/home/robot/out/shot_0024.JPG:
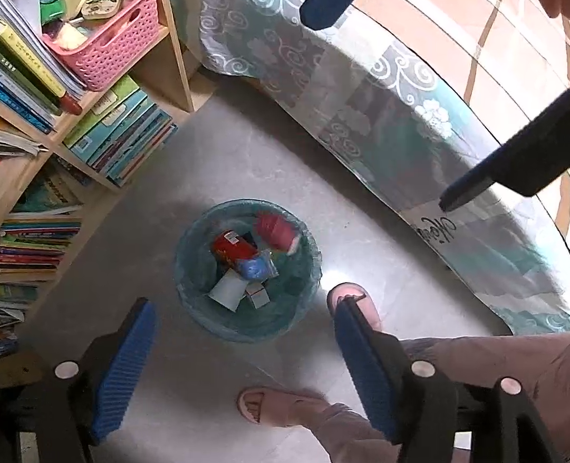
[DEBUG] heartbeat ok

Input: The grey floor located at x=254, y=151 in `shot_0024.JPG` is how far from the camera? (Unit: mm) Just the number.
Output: 857
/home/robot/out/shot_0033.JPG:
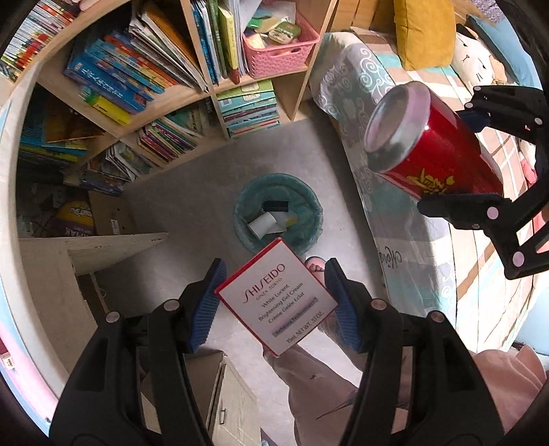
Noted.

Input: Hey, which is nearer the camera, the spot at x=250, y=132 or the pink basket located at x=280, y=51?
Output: pink basket located at x=280, y=51
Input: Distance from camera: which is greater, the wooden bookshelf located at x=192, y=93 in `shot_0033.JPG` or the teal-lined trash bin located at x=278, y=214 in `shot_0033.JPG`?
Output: teal-lined trash bin
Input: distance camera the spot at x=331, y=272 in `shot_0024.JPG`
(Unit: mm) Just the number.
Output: 848
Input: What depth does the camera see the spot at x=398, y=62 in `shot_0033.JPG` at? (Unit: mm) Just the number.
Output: 436
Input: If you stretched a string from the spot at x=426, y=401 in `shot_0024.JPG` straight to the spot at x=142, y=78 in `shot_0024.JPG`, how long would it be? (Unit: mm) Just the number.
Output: 929
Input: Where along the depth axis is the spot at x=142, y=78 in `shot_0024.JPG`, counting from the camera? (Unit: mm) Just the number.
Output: 757
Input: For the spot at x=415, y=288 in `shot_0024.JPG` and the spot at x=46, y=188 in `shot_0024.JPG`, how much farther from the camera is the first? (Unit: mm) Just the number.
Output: 230
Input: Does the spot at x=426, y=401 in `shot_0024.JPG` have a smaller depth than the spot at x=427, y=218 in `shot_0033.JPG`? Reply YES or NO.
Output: YES
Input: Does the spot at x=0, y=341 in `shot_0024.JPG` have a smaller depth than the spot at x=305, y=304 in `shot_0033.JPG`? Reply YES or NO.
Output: NO
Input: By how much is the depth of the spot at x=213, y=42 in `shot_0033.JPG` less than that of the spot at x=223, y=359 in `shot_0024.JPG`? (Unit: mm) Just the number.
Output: 454
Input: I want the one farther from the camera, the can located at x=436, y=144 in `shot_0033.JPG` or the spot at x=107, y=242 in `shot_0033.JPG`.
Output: spot at x=107, y=242 in `shot_0033.JPG`
